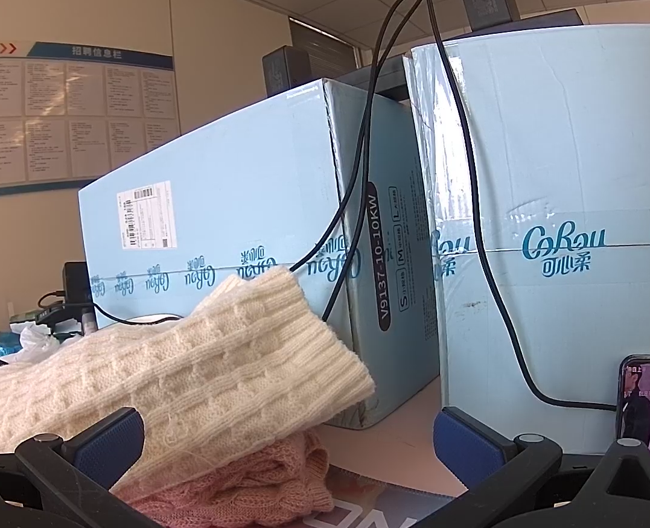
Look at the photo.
Pixel (154,300) lies at roughly 52.6 cm from the camera.
Seen from the camera, the blue boxes located at (241,216) lies at a depth of 40.7 cm.
Of pixel (82,393) and the pink sweater located at (241,487), the more remote from the camera is the pink sweater located at (241,487).
Pixel (475,201) sits 27.3 cm from the camera.
